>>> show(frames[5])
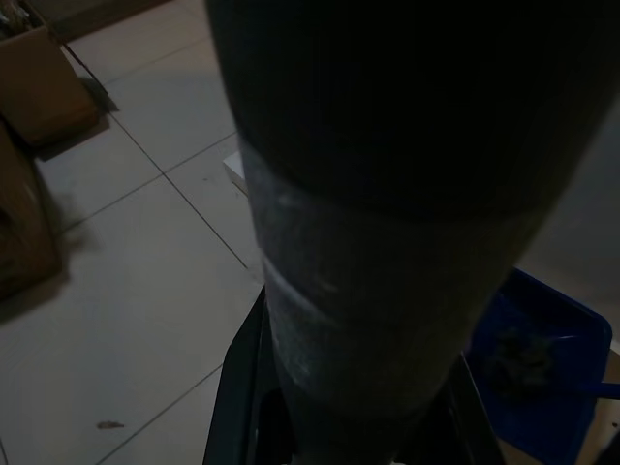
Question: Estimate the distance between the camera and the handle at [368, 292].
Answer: Approximately 1.9 inches

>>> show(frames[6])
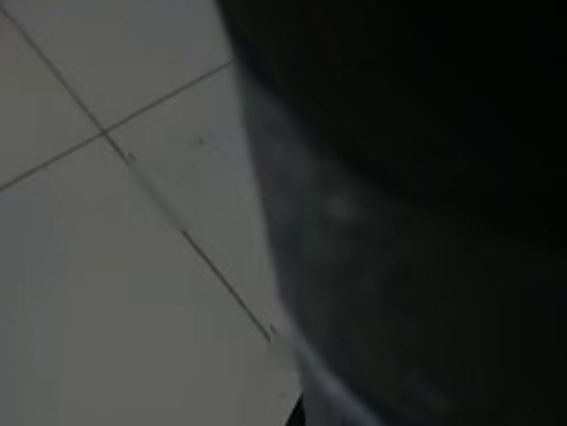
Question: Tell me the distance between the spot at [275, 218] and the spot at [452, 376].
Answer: Approximately 0.6 inches

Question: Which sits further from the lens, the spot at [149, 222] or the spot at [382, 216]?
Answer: The spot at [149, 222]

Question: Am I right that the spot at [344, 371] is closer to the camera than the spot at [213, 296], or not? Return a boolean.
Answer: True

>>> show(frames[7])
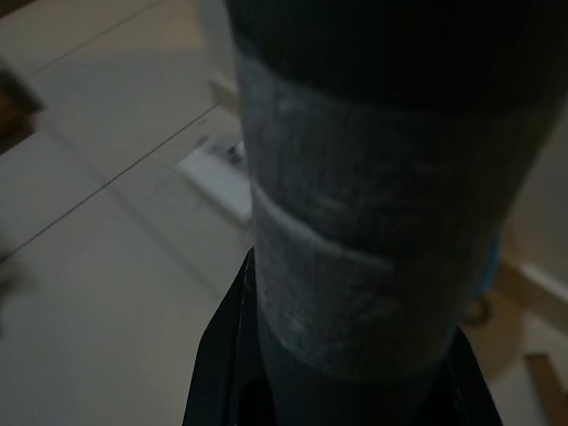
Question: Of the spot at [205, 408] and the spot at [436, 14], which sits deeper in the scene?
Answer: The spot at [205, 408]

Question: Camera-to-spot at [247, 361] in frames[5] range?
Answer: Approximately 2.7 inches

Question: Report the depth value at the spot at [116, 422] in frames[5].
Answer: Approximately 28.7 inches

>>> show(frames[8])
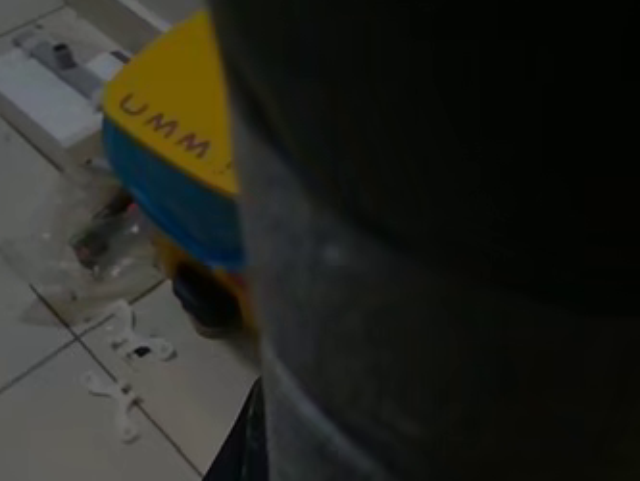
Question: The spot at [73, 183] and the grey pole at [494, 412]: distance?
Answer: Approximately 39.9 inches

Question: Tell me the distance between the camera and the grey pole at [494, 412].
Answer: Approximately 1.8 inches

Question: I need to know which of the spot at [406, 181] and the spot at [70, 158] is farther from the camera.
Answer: The spot at [70, 158]

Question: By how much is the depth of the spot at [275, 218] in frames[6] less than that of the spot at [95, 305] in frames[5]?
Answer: 31.2 inches

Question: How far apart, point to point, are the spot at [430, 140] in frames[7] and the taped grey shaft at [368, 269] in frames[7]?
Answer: Approximately 0.6 inches

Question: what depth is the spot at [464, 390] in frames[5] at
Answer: Approximately 2.7 inches

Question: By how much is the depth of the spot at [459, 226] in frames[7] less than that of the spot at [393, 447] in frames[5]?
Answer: 0.9 inches

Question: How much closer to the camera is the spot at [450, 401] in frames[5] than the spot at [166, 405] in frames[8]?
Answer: 29.9 inches

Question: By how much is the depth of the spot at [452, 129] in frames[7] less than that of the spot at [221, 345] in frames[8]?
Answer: 32.8 inches

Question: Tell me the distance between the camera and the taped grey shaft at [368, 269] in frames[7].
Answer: Approximately 1.9 inches

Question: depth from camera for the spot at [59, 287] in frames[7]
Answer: Approximately 34.2 inches

